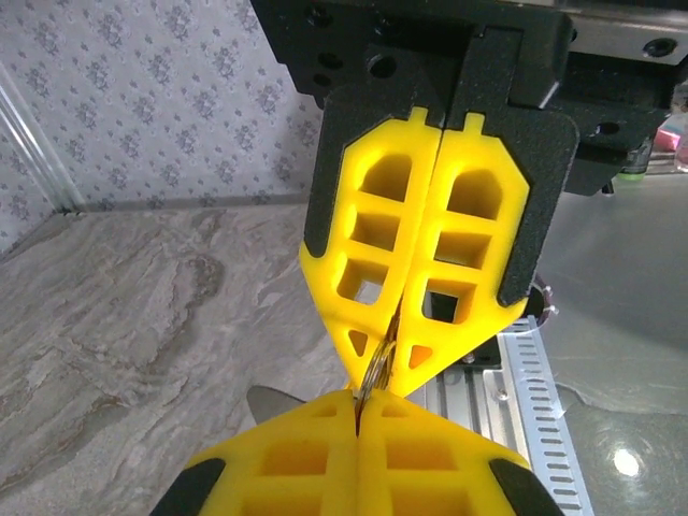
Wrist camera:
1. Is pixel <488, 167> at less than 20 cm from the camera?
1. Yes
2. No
1. Yes
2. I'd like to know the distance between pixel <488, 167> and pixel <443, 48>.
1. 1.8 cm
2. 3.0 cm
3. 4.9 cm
2. 3.0 cm
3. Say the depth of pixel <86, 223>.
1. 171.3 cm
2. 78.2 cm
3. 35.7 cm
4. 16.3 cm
2. 78.2 cm
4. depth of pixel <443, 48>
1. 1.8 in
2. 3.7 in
2. 3.7 in
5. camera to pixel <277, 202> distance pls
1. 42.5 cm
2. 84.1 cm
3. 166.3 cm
2. 84.1 cm
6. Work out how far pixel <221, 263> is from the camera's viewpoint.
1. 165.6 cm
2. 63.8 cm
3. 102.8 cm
2. 63.8 cm
